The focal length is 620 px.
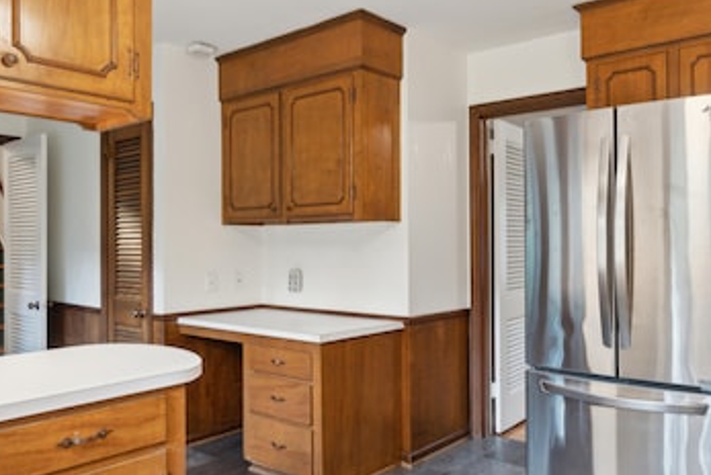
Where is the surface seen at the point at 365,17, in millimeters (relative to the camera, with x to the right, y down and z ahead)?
(71, -1160, 3282)

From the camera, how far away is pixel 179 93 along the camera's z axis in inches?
157

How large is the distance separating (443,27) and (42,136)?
3.06 m

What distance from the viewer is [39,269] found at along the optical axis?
15.7ft

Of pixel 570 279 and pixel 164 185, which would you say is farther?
pixel 164 185

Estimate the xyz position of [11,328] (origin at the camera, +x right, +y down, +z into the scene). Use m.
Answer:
(-2.68, 0.73, 5.26)

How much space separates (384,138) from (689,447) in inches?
85.2

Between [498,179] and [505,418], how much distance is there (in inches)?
62.4

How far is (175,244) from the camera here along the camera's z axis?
392 centimetres

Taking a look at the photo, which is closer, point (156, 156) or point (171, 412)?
point (171, 412)

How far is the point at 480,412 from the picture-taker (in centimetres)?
387

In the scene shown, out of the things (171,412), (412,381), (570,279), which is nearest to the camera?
(171,412)

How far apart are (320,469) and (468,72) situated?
2523mm

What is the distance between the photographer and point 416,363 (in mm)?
3532

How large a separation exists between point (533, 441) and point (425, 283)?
1.20 meters

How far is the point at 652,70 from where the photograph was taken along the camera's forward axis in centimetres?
274

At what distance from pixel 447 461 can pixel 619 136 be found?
2.14 metres

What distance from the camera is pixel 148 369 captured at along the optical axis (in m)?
1.73

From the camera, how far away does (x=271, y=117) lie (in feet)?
12.6

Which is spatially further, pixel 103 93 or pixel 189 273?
pixel 189 273

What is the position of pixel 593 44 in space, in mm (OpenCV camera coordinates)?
(1182, -958, 2930)

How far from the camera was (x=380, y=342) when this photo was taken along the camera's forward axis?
3.40 metres

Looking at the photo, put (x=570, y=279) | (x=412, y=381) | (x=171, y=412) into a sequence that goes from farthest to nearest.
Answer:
(x=412, y=381) → (x=570, y=279) → (x=171, y=412)
